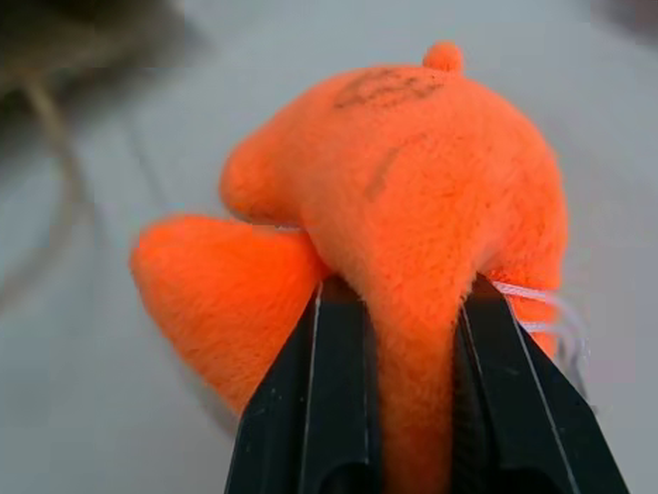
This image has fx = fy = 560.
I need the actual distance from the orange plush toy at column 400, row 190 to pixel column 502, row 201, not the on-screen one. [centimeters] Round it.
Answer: 2 centimeters
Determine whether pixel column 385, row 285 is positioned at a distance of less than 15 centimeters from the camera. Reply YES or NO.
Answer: YES
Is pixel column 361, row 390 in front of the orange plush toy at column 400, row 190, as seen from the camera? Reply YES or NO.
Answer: YES
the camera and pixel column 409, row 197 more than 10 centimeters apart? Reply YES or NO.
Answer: NO
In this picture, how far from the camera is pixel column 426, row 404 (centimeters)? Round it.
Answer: 7 centimeters
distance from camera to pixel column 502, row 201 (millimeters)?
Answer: 89 millimeters
